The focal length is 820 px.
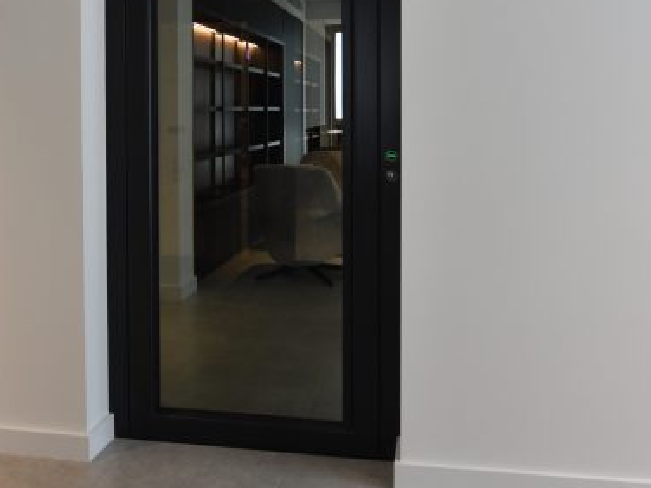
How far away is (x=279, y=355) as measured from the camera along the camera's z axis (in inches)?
131

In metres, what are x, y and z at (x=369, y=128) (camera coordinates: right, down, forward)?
(0.16, -0.44, 3.03)

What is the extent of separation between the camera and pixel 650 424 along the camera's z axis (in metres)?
2.91

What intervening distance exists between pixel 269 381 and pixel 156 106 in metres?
1.18

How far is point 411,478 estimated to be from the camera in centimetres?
300

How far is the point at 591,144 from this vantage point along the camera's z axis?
2.78 m

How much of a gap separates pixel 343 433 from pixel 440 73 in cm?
139

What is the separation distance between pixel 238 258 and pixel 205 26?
944 mm

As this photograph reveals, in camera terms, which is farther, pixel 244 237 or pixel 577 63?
pixel 244 237

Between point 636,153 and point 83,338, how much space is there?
6.78ft

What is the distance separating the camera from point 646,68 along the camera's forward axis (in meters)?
2.71

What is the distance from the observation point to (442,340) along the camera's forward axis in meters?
2.95

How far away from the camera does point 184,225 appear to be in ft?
10.9

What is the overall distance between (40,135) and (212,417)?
1.29 meters

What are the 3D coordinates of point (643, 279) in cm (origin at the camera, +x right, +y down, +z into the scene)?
(103, 10, 284)

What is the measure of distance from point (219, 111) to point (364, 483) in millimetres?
1483

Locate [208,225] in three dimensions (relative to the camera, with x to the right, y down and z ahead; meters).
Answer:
(-0.48, -0.09, 3.33)

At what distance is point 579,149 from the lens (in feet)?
9.13

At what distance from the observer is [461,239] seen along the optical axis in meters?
2.88

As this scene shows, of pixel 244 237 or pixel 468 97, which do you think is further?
pixel 244 237
